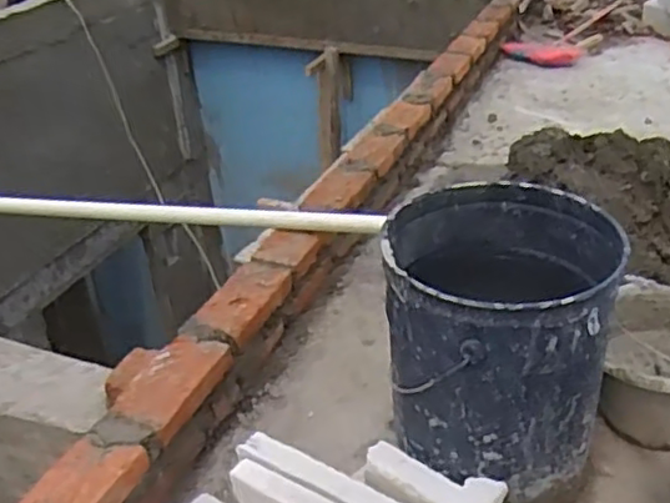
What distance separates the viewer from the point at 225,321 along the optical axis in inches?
46.58

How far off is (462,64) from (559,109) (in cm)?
31.3

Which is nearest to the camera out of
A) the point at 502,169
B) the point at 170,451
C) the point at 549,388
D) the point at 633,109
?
the point at 549,388

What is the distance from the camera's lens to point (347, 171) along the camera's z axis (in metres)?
1.60

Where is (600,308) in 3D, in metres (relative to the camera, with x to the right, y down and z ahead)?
(0.298, 0.064, 0.828)

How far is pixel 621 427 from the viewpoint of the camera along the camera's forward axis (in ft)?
3.60

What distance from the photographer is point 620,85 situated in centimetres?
229.7

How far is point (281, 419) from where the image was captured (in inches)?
45.97

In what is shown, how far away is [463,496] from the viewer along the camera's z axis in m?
0.91

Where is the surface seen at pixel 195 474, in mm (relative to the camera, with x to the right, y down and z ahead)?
(-193, 311, 1080)

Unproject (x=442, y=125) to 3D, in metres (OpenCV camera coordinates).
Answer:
(0.284, -0.333, 1.996)

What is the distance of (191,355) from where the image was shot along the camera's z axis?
1.11 m

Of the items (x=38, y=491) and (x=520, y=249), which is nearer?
(x=38, y=491)

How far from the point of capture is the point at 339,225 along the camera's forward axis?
1434 mm

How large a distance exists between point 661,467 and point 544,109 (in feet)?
4.37

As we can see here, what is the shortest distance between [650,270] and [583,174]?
1.123 ft

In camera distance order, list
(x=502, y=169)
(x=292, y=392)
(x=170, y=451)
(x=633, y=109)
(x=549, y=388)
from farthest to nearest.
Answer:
(x=633, y=109), (x=502, y=169), (x=292, y=392), (x=170, y=451), (x=549, y=388)

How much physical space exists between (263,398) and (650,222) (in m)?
0.90

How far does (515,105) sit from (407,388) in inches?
58.61

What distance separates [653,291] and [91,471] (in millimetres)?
833

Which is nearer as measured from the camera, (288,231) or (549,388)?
(549,388)

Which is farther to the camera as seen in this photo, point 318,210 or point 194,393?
point 318,210

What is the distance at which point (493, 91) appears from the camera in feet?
7.52
